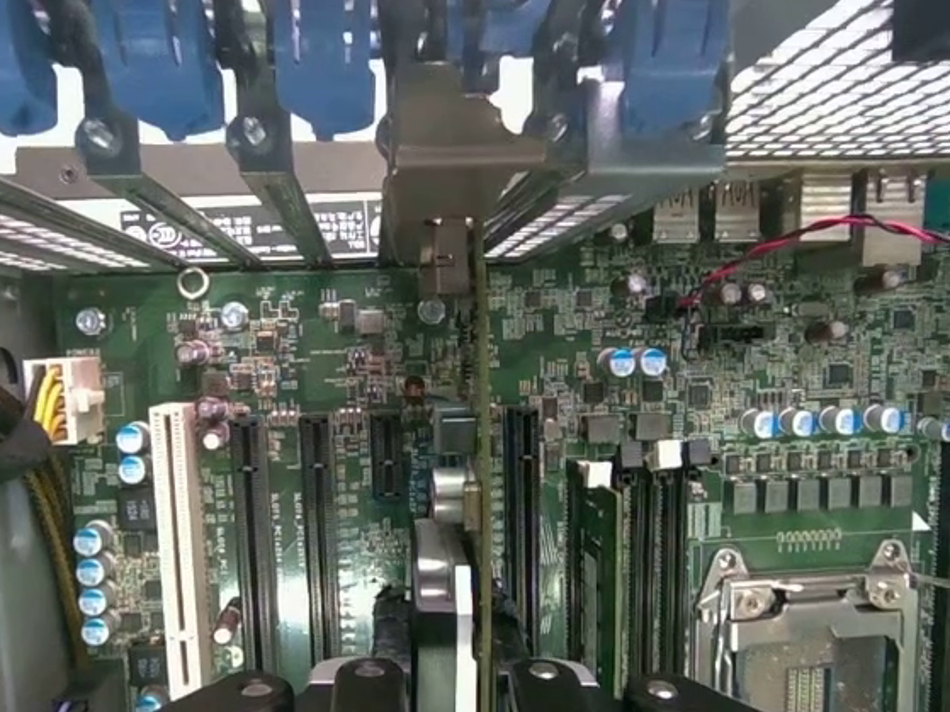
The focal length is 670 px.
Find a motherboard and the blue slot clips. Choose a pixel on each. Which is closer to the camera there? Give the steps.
Motherboard: at (311, 386), depth ~ 20.3 cm
Blue slot clips: at (138, 62), depth ~ 7.6 cm
Compare the depths: 7.6 < 20.3
Closer: blue slot clips
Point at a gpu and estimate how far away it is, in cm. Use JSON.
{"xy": [446, 626], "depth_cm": 13.5}
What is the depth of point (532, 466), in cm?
20.4
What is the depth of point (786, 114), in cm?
13.4
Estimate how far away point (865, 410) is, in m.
0.213
